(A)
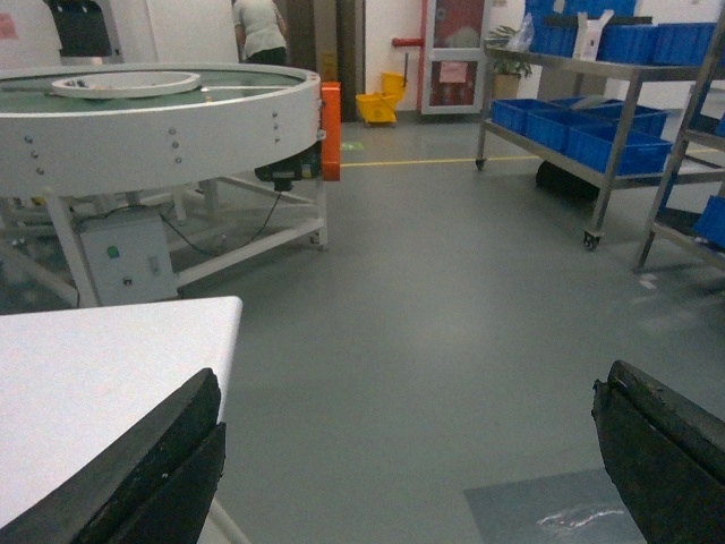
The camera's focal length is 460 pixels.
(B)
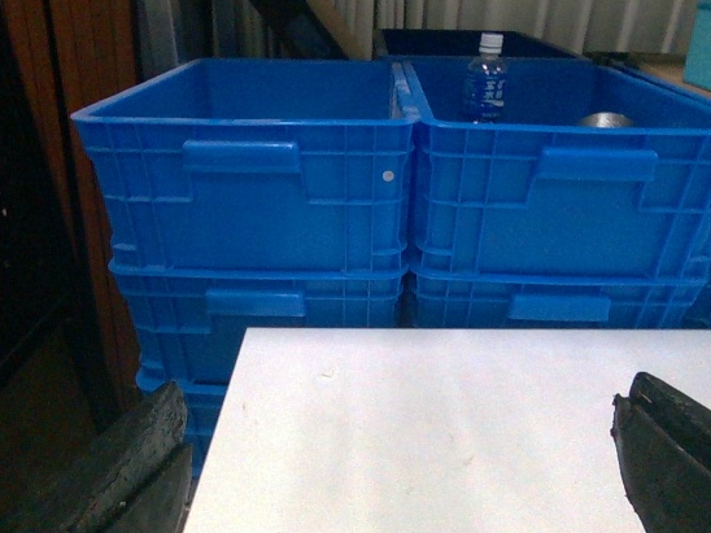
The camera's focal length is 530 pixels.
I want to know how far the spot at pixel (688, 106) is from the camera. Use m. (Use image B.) 0.58 metres.
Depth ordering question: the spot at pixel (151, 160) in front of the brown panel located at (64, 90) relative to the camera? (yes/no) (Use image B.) Yes.
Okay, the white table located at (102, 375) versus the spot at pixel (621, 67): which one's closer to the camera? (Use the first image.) The white table located at (102, 375).
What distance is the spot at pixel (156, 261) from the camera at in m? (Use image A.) 1.61 metres.
